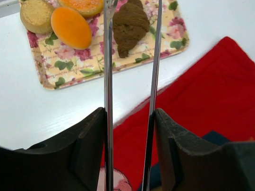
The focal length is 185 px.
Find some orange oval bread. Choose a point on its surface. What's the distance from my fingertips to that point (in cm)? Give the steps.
Where the fingertips would meet: at (130, 108), depth ≈ 14.9 cm
Orange oval bread: at (70, 27), depth ≈ 31.7 cm
Forward = object depth - fingertip depth = 31.7 - 14.9 = 16.8 cm
Right of the fingertips ≈ -11.0 cm
Down from the fingertips ≈ -12.2 cm
Distance = sqrt(forward^2 + right^2 + down^2) = sqrt(16.8^2 + (-11.0)^2 + (-12.2)^2) = 23.5 cm
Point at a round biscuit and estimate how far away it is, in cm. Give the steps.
Pixel: (36, 15)
Edge pixels: (19, 13), (51, 17)
Span in pixels = sqrt((51 - 19)^2 + (17 - 13)^2) = 32 px
Physical span ≈ 5.4 cm
Distance from the camera = focal length * physical span / span in pixels = 185 * 5.4 / 32 = 31.2 cm
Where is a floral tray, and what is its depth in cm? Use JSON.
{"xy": [94, 61], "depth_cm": 35.9}
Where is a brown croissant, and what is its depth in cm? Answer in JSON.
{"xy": [131, 24], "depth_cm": 31.9}
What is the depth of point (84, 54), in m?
0.360
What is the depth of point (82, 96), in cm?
35.5
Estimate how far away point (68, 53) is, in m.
0.359
